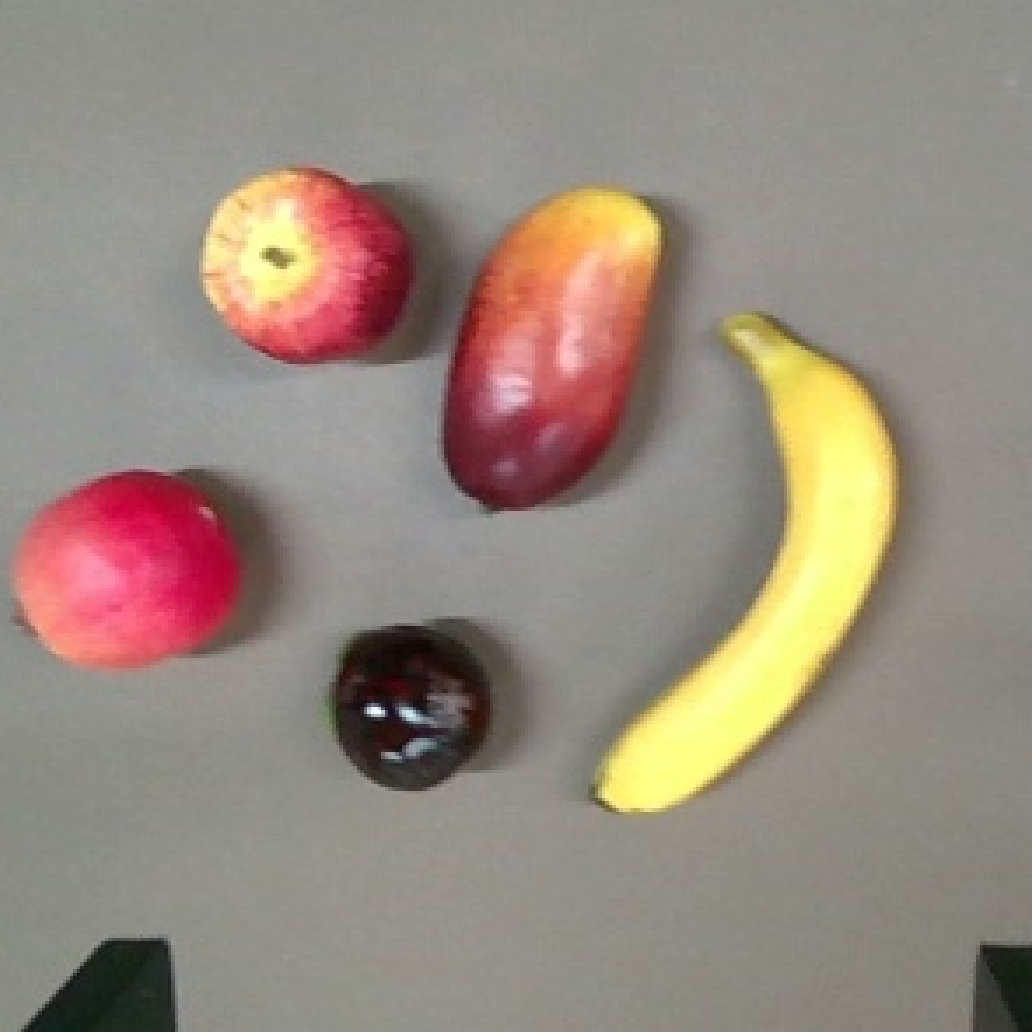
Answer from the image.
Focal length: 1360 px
the apple seen at (302, 267) to the banana seen at (778, 575) dist = 0.198 m
the apple breadth = 0.072 m
the banana distance from lens = 0.481 m
